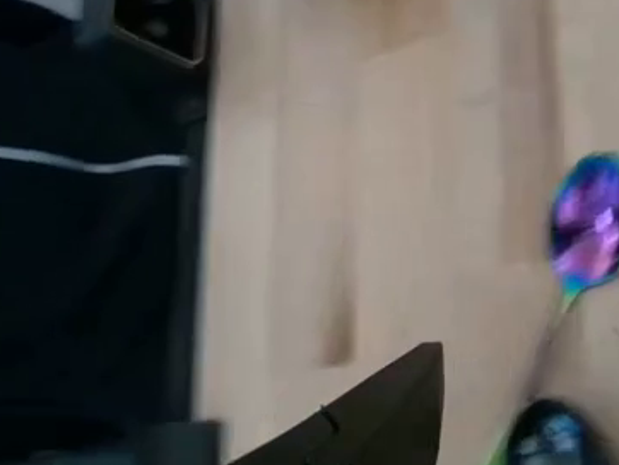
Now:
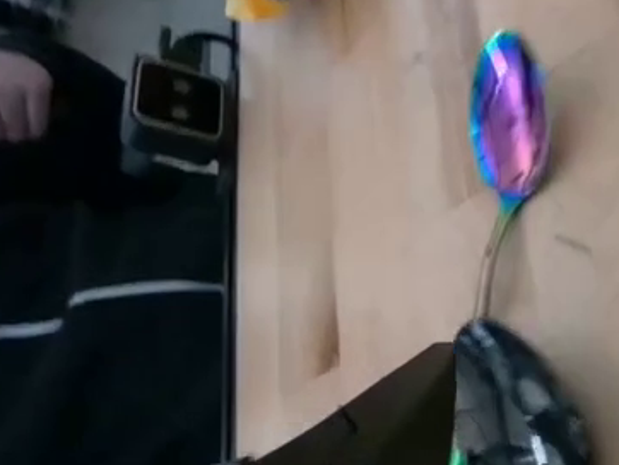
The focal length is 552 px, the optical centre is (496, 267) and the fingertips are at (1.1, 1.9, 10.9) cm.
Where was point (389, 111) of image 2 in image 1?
[440, 137]
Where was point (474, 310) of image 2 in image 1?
[524, 373]
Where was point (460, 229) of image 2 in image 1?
[515, 287]
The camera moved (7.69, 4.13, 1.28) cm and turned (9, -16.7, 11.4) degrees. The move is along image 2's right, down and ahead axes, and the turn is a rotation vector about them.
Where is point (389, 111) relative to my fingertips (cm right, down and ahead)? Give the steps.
Match in image 1: (440, 137)
Lens distortion: small
Without the rotation = (440, 137) rotated by (-9, 16.7, -11.4) degrees = (585, 223)
Disparity in x = 585 - 389 = 196 px
Pixels from centre = 585 - 496 = 89 px
Depth = (focal length × move right - pixels from centre × move ahead) / disparity = (552 × 7.69 - 89 × 1.28) / 196 = (4244.88 - 113.92) / 196 = 4130.96 / 196 = 21.1 cm
Right of the camera = (x - centre x) × depth / focal length = (389 - 496) × 21.1 / 552 = -4.1 cm
Down from the camera = (y - centre y) × depth / focal length = (111 - 267) × 21.1 / 552 = -6.0 cm
From the fingertips = (right, down, depth) - fingertips = (-4.1, -6.0, 21.1) - (1.1, 1.9, 10.9) = (-5.2, -7.9, 10.2) cm
Between the fingers? no
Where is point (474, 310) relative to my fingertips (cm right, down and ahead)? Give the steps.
Match in image 1: (524, 373)
Lens distortion: small
Without the rotation = (524, 373) rotated by (-9, 16.7, -11.4) degrees = (730, 451)
Disparity in x = 730 - 474 = 256 px
Pixels from centre = 730 - 496 = 234 px
Depth = (focal length × move right - pixels from centre × move ahead) / disparity = (552 × 7.69 - 234 × 1.28) / 256 = (4244.88 - 299.52) / 256 = 3945.36 / 256 = 15.4 cm
Right of the camera = (x - centre x) × depth / focal length = (474 - 496) × 15.4 / 552 = -0.6 cm
Down from the camera = (y - centre y) × depth / focal length = (310 - 267) × 15.4 / 552 = 1.2 cm
From the fingertips = (right, down, depth) - fingertips = (-0.6, 1.2, 15.4) - (1.1, 1.9, 10.9) = (-1.7, -0.7, 4.5) cm
Between the fingers? no
